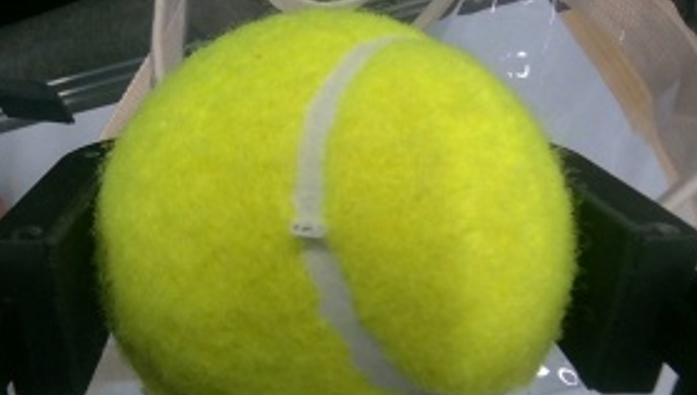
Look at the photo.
The spot at (653, 158) sits 0.382 meters from the camera.
The segment joining the spot at (11, 246) and the spot at (653, 158) has a length of 0.400 meters.
Measured from the camera, the spot at (680, 53) sits behind the spot at (306, 361) by 0.177 meters.
The picture puts the spot at (213, 286) at a depth of 0.063 meters.
The distance from the camera to the spot at (11, 246) is 0.063 meters.
